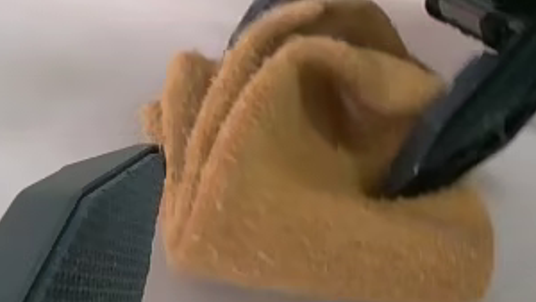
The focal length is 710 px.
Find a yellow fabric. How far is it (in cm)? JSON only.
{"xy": [279, 134], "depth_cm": 16.4}
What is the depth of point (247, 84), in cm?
16.8
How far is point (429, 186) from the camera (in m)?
0.178
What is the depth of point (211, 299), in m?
0.158
